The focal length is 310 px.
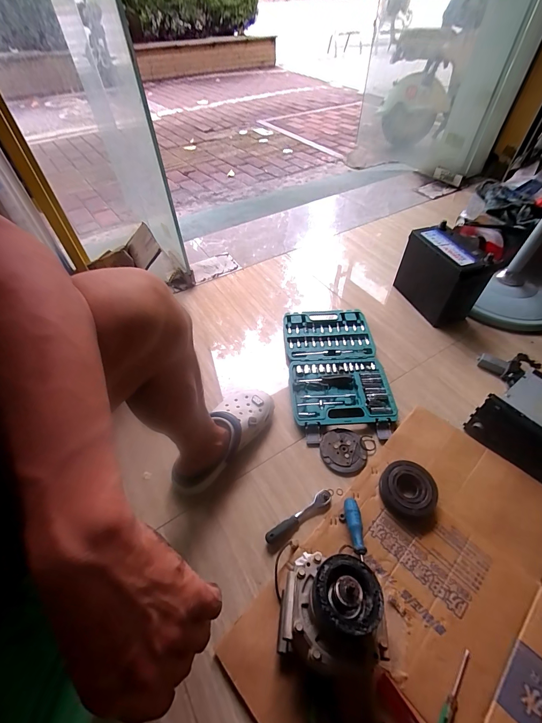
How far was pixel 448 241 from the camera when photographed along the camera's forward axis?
0.876 m

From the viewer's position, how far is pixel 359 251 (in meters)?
1.241

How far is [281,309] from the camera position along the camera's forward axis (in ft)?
3.358

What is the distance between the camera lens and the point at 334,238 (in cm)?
130.1

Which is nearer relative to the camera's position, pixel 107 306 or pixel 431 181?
pixel 107 306

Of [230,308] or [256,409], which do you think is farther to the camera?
[230,308]

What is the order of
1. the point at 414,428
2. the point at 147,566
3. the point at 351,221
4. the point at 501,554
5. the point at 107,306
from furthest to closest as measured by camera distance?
the point at 351,221 → the point at 414,428 → the point at 501,554 → the point at 107,306 → the point at 147,566

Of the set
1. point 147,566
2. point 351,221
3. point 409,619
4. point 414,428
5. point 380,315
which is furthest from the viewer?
point 351,221

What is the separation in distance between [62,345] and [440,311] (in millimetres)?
960

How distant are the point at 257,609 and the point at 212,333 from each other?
0.678m

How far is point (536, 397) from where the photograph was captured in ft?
2.131

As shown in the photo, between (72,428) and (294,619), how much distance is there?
0.402 m

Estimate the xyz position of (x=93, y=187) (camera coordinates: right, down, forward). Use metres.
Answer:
(-1.074, -1.052, 1.872)

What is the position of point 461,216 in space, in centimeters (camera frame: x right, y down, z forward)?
(74.2, -56.5, 120.3)

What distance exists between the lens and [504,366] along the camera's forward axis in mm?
795

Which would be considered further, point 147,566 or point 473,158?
point 473,158

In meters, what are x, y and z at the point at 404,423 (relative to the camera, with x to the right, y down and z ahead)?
(0.305, 0.142, 0.706)

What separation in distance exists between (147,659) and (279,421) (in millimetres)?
561

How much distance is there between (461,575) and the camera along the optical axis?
530 millimetres

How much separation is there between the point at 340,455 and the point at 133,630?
54.5cm

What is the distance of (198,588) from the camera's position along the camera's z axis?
0.713ft

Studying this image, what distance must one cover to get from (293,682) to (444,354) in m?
0.785

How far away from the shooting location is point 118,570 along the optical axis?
179 mm
